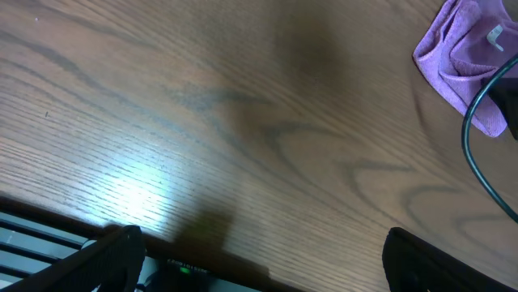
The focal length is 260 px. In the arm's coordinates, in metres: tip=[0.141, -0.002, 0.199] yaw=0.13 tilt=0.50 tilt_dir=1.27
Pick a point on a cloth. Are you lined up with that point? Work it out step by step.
Cloth: pixel (459, 59)
Spot straight below the gripper: (218, 174)
Error right in the image ≈ 0.309 m
Error up in the image ≈ 0.148 m
Image right, in the arm's axes = (cos(yaw), sin(yaw)) = (cos(0.13), sin(0.13)) = (0.992, 0.130)
Image up, in the arm's axes = (-sin(yaw), cos(yaw)) = (-0.130, 0.992)
Move = error right · image right + error up · image up = 0.309 · (0.992, 0.130) + 0.148 · (-0.130, 0.992) = (0.287, 0.187) m
Target = tip + move = (0.141, -0.002) + (0.287, 0.187) = (0.428, 0.185) m
Distance to move = √(0.287² + 0.187²) = 0.343 m
Lined up (within 0.02 m)? 0.343 ≥ 0.02, so no
